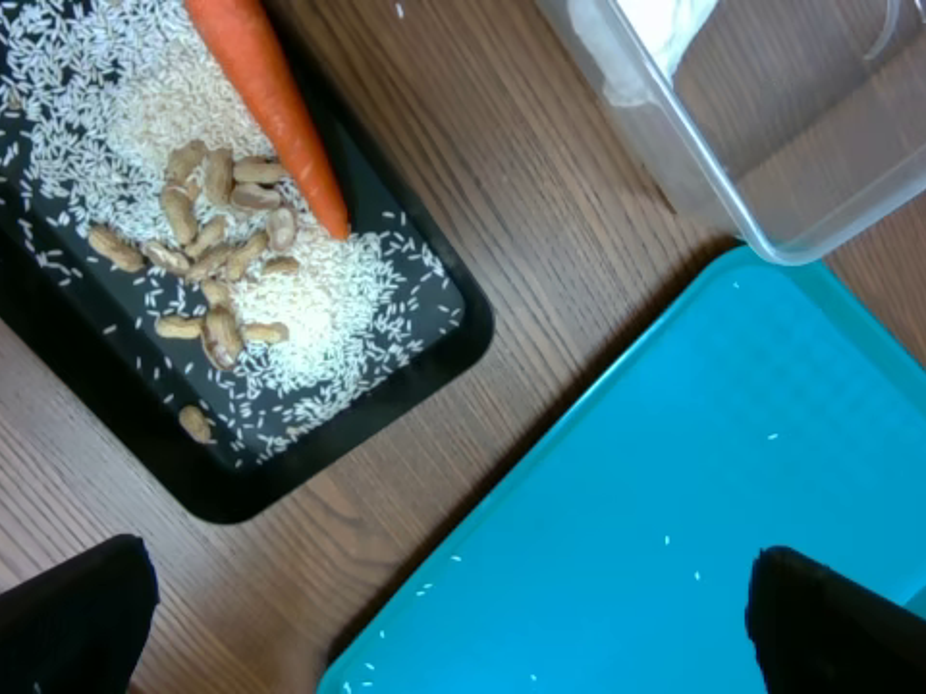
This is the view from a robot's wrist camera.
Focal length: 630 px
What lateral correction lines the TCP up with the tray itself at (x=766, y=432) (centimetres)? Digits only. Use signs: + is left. -19.2
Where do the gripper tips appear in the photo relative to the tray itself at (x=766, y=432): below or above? below
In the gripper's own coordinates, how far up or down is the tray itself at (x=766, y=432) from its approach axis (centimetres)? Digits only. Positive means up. -14.2
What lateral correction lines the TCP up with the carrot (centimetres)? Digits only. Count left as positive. 7.5
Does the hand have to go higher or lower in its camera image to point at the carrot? up
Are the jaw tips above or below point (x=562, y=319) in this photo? below
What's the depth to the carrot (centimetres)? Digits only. 29.0
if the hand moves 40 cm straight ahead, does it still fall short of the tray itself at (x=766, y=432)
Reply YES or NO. NO
